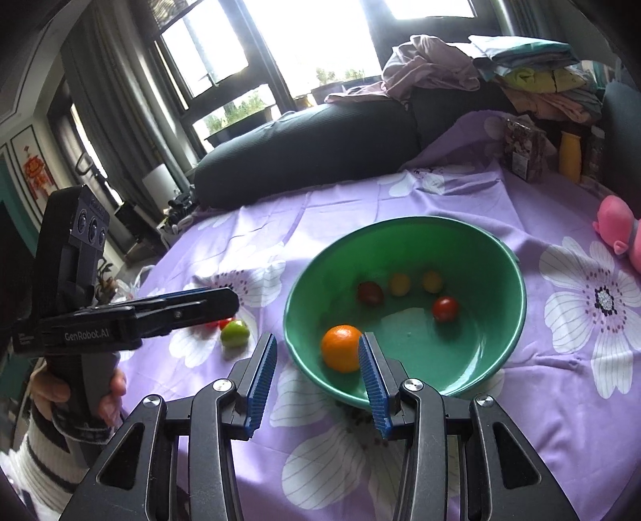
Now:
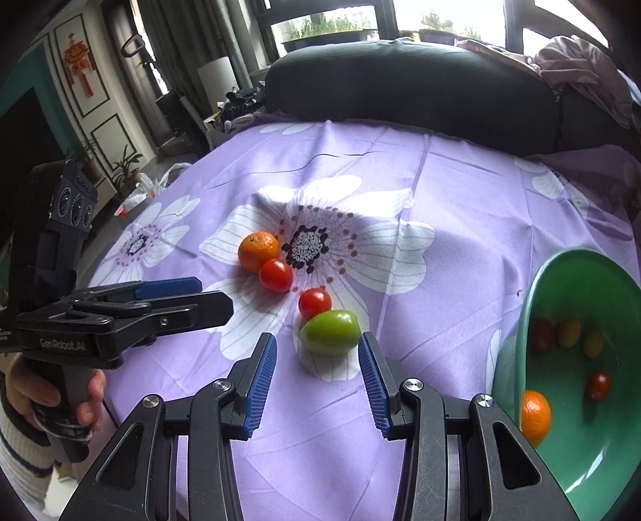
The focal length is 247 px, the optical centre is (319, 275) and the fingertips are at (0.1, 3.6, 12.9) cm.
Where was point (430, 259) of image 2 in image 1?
[284, 279]
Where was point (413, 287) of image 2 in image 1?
[275, 298]
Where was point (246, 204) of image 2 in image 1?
[190, 283]
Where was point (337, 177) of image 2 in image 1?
[241, 250]
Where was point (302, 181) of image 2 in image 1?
[221, 259]
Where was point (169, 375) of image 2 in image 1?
[157, 382]
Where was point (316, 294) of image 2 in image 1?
[228, 319]
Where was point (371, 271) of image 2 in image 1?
[254, 297]
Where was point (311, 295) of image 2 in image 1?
[225, 320]
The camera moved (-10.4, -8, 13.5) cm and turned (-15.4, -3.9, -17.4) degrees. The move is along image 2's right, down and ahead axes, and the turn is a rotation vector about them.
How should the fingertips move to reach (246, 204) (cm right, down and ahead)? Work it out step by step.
Same point in image 1: (190, 283)
Lens distortion: too large to triangulate
Depth ≈ 27.8 cm
Right of the camera ≈ -8.7 cm
Down from the camera ≈ -8.4 cm
From the fingertips = (right, down, depth) - fingertips = (-8.7, -8.4, 27.8) - (0.1, 3.6, 12.9) = (-8.8, -12.0, 14.9) cm
Would the fingertips close on that exact spot? no
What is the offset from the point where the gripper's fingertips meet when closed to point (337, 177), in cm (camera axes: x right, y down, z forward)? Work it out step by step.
Same point in image 1: (241, 250)
Lens distortion: too large to triangulate
Depth ≈ 29.8 cm
Right of the camera ≈ 2.4 cm
Down from the camera ≈ -12.4 cm
From the fingertips = (right, down, depth) - fingertips = (2.4, -12.4, 29.8) - (0.1, 3.6, 12.9) = (2.3, -16.0, 16.9) cm
Would the fingertips close on that exact spot? no
